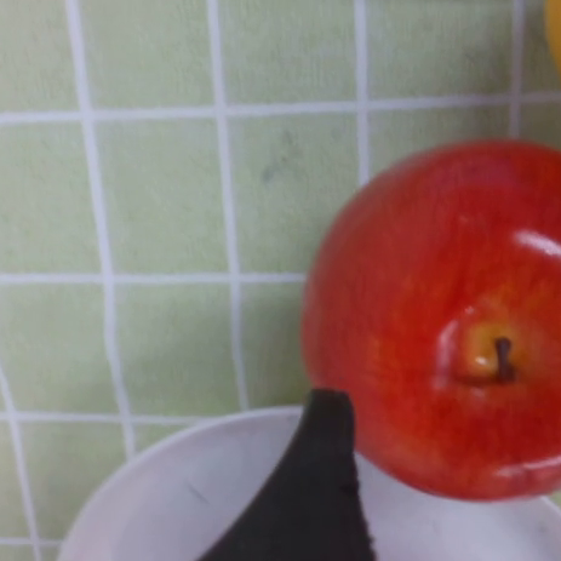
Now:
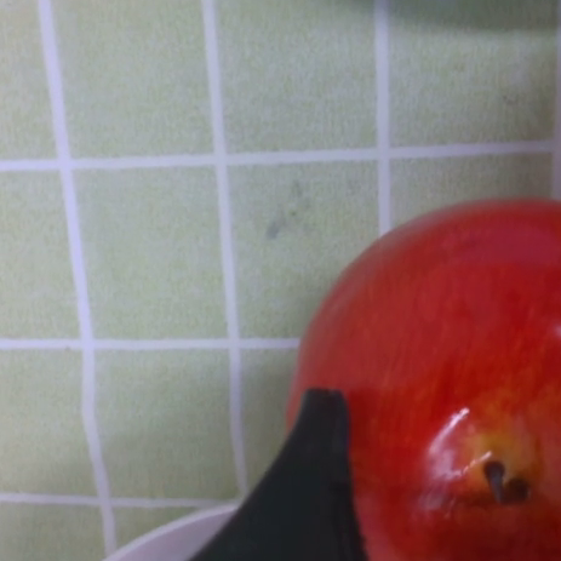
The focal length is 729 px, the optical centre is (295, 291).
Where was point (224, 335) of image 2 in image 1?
[226, 270]
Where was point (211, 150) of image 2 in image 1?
[212, 102]
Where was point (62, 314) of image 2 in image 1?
[85, 251]
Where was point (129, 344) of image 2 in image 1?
[143, 278]
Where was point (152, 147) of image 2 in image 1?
[161, 101]
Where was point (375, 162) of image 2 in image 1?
[354, 114]
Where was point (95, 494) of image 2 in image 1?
[117, 412]
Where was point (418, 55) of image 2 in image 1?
[392, 15]
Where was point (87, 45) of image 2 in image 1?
[104, 11]
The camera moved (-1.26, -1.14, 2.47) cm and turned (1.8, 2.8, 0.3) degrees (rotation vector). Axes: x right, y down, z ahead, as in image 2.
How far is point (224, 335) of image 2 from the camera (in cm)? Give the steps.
In image 1: (226, 270)
Lens distortion: small
Without the rotation = (226, 270) rotated by (-1.8, -2.8, -0.3) degrees = (190, 293)
Parallax in y = 293 - 335 = -42 px
Pixels from centre = 293 - 291 = 2 px
Depth = (focal length × move down - pixels from centre × move ahead) / parallax = (729 × (-1.14) - 2 × 2.47) / (-42) = (-831.06 - 4.94) / (-42) = -836 / (-42) = 19.9 cm
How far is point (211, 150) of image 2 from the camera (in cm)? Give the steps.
In image 1: (212, 102)
Lens distortion: small
Without the rotation = (212, 102) rotated by (-1.8, -2.8, -0.3) degrees = (176, 126)
Parallax in x = 176 - 211 = -35 px
Pixels from centre = 176 - 295 = -119 px
Depth = (focal length × move right - pixels from centre × move ahead) / parallax = (729 × (-1.26) - (-119) × 2.47) / (-35) = (-918.54 - (-293.93)) / (-35) = -624.61 / (-35) = 17.8 cm
